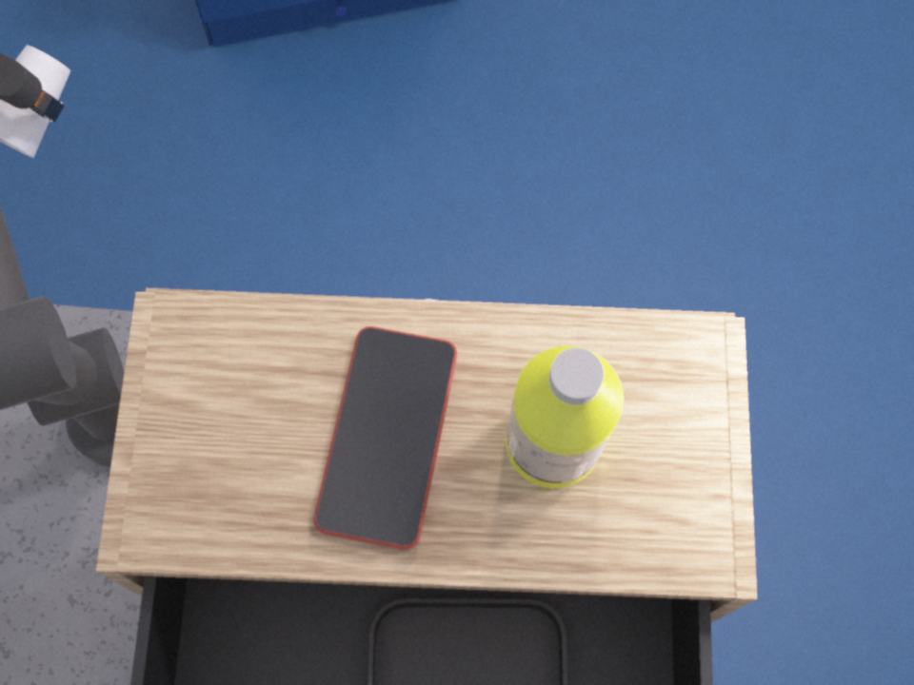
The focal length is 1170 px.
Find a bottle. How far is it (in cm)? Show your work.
Pixel: (562, 416)
Edge pixels: (514, 393), (608, 440)
Size in the image = √((608 - 514)² + (440 - 393)²) = 105 px
Actual size ≈ 6.2 cm
Depth = focal length × actual size / size in the image = 1170 × 6.2 / 105 = 69.1 cm
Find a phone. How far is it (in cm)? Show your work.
Pixel: (386, 439)
Edge pixels: (363, 542), (406, 333)
Size in the image = √((406 - 363)² + (542 - 333)²) = 213 px
Actual size ≈ 14.8 cm
Depth = focal length × actual size / size in the image = 1170 × 14.8 / 213 = 81.3 cm
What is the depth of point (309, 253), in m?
2.46
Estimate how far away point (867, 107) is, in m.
2.60
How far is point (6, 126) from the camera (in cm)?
136.0
